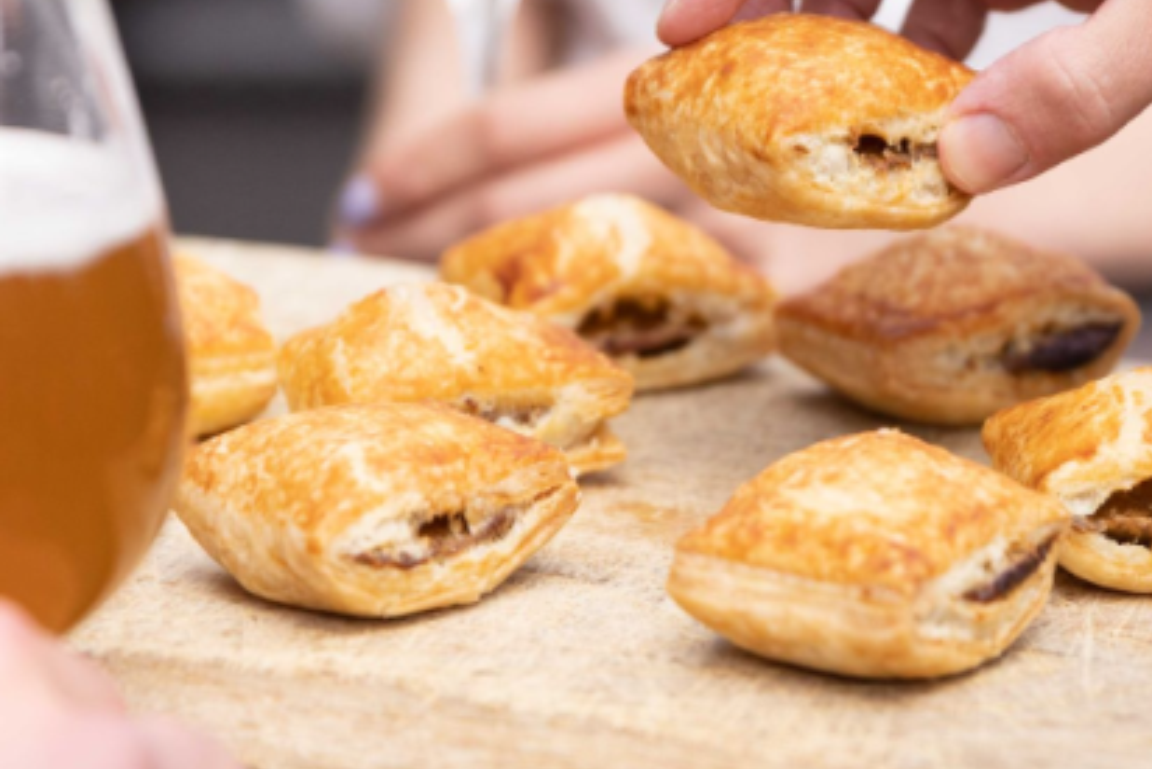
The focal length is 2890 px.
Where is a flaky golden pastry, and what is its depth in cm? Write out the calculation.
Pixel: (873, 560)
Endpoints: (672, 569), (1055, 549)
Apparent size = √((1055 − 672)² + (569 − 549)²) = 384 px
Physical size ≈ 6.6 cm
Distance = focal length × physical size ÷ apparent size = 2890 × 6.6 ÷ 384 = 49.7 cm
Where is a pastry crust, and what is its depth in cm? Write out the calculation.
Pixel: (373, 507)
Endpoints: (177, 510), (574, 504)
Apparent size = √((574 − 177)² + (510 − 504)²) = 397 px
Physical size ≈ 7.2 cm
Distance = focal length × physical size ÷ apparent size = 2890 × 7.2 ÷ 397 = 52.4 cm
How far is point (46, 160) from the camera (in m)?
0.433
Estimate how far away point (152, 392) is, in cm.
44.7
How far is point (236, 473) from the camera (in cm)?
53.3
